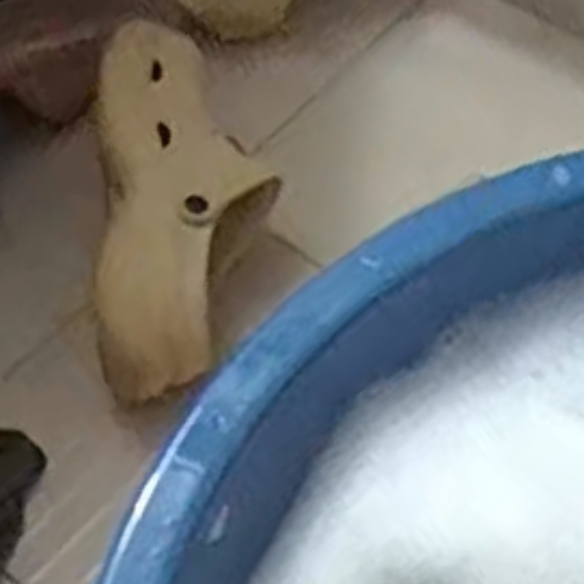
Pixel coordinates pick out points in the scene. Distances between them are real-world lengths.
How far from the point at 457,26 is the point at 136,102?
332 millimetres

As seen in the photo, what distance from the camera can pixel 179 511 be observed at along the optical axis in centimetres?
42.0

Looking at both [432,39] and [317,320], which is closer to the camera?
[317,320]

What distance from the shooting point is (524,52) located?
1126 mm

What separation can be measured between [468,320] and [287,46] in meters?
0.625

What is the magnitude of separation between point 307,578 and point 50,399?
48.1 centimetres

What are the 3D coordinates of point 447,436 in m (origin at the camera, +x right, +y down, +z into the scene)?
(0.054, 0.050, 0.475)

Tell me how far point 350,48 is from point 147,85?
23.3cm

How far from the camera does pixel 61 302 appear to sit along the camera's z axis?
90.0cm

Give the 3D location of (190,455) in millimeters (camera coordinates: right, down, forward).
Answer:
(-32, 52, 433)

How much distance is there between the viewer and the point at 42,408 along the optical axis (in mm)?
896

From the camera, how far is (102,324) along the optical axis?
2.925 ft

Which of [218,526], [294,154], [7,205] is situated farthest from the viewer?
[294,154]

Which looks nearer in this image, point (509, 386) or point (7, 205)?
point (509, 386)

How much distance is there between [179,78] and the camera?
3.085ft

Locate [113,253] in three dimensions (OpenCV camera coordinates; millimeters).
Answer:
(-115, -25, 875)

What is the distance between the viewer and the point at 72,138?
0.982 metres

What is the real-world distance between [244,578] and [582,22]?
815 mm

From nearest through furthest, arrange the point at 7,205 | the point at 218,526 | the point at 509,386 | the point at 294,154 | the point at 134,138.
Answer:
the point at 218,526, the point at 509,386, the point at 134,138, the point at 7,205, the point at 294,154

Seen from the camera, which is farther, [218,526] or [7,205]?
[7,205]

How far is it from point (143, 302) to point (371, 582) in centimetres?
46.1

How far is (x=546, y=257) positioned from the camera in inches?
19.66

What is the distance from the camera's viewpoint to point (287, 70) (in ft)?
3.529
